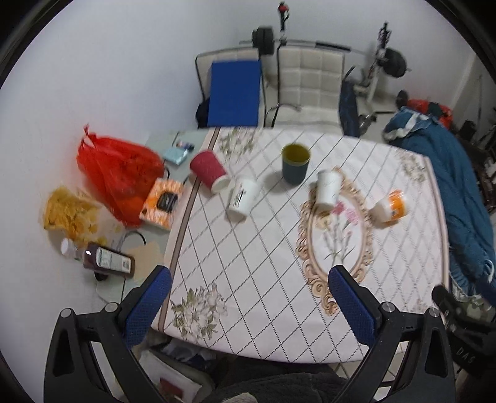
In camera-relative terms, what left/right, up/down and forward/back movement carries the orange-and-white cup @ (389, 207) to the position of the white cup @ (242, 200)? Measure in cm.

37.2 centimetres to the left, then 1.6 centimetres up, then 6.8 centimetres forward.

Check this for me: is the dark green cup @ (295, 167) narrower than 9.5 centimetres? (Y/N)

Y.

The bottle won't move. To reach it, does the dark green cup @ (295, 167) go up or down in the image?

Down.

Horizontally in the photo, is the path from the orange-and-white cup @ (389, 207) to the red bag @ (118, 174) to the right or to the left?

Left.

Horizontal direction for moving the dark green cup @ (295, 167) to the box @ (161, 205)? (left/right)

Left.

